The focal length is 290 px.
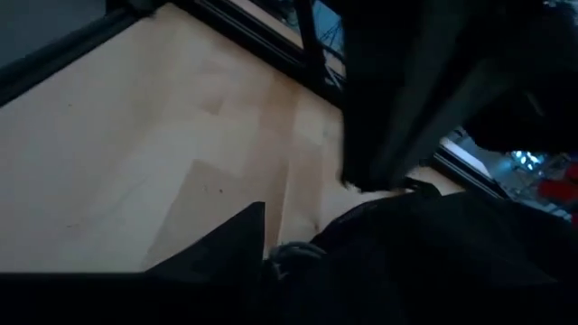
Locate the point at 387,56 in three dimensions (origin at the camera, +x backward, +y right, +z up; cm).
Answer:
(-8.3, 2.8, 3.0)

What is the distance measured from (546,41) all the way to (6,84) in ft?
0.94

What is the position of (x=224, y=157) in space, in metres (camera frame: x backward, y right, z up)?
(-0.261, -0.059, 0.005)

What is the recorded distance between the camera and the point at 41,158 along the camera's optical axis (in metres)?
0.18

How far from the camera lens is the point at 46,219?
6.26 inches

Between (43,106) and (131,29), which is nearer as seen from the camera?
(43,106)

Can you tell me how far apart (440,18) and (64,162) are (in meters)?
0.21

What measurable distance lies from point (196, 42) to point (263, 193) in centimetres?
21.2

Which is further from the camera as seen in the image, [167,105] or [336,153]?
[336,153]

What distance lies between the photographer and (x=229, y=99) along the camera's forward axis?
12.51 inches

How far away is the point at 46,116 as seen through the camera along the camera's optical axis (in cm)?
19.5

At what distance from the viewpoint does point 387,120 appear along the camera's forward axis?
0.274 feet

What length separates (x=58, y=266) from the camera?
14.9cm

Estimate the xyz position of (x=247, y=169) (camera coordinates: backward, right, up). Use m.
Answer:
(-0.269, -0.040, -0.005)

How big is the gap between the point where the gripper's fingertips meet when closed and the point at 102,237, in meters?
0.14

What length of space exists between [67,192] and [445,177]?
1.803ft

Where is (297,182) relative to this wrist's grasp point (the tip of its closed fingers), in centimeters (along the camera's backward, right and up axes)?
(-18.7, -0.4, -0.1)

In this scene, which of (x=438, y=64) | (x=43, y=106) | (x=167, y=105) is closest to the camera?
(x=438, y=64)

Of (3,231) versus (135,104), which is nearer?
(3,231)

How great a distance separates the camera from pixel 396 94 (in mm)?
82

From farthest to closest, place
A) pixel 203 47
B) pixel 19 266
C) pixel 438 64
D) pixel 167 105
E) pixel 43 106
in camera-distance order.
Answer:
pixel 203 47
pixel 167 105
pixel 43 106
pixel 19 266
pixel 438 64

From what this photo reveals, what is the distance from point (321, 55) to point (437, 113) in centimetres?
34.4

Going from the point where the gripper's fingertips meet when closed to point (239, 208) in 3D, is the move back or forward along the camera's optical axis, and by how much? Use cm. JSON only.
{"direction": "forward", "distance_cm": 12.7}

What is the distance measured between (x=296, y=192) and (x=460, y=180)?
1.314 feet

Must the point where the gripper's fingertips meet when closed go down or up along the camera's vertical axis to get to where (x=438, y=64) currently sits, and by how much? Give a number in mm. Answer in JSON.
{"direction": "up", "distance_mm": 48}

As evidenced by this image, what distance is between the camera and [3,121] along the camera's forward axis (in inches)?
6.99

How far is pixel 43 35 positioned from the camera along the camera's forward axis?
0.23 m
